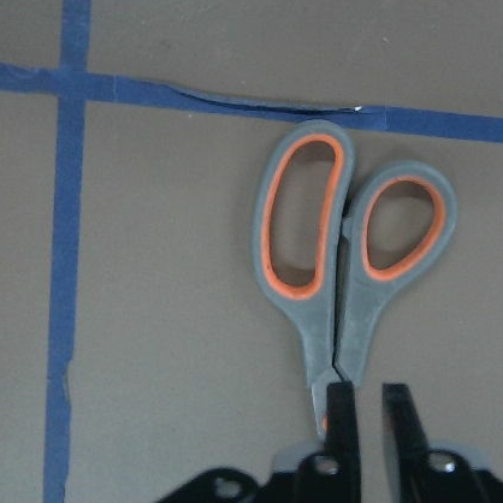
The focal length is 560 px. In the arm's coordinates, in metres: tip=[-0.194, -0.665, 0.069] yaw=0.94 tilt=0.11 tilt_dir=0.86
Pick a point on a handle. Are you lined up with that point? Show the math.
Handle: at (370, 285)
Where the gripper would land: (339, 339)
Offset right in the image ≈ 0.013 m
Offset up in the image ≈ 0.022 m
Image right, in the arm's axes = (cos(yaw), sin(yaw)) = (cos(0.94), sin(0.94)) = (0.590, 0.808)
Image up, in the arm's axes = (-sin(yaw), cos(yaw)) = (-0.808, 0.590)
Move = offset right * image right + offset up * image up = 0.013 * (0.590, 0.808) + 0.022 * (-0.808, 0.590) = (-0.010, 0.023) m
New position = tip + move = (-0.194, -0.665) + (-0.010, 0.023) = (-0.204, -0.642) m
Length of the move = sqrt((-0.010)^2 + 0.023^2) = 0.025 m
Lined up (within 0.02 m)? 0.025 >= 0.02, so no
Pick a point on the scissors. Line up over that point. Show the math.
Scissors: at (336, 357)
Where the gripper would land: (339, 339)
Offset right in the image ≈ -0.001 m
Offset up in the image ≈ -0.008 m
Image right, in the arm's axes = (cos(yaw), sin(yaw)) = (cos(0.94), sin(0.94)) = (0.590, 0.808)
Image up, in the arm's axes = (-sin(yaw), cos(yaw)) = (-0.808, 0.590)
Move = offset right * image right + offset up * image up = -0.001 * (0.590, 0.808) + (-0.008) * (-0.808, 0.590) = (0.006, -0.006) m
New position = tip + move = (-0.194, -0.665) + (0.006, -0.006) = (-0.188, -0.671) m
Length of the move = sqrt(0.006^2 + (-0.006)^2) = 0.008 m
Lined up already (within 0.02 m)? 0.008 < 0.02, so yes
